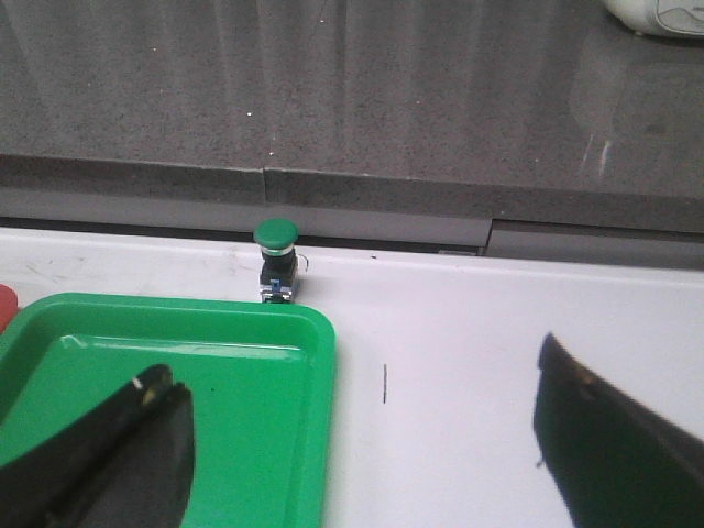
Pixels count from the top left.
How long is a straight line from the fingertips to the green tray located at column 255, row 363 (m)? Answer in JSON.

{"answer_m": 0.349}

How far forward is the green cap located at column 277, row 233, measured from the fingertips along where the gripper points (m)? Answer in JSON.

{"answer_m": 0.345}

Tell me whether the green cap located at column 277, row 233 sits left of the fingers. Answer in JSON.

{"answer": true}

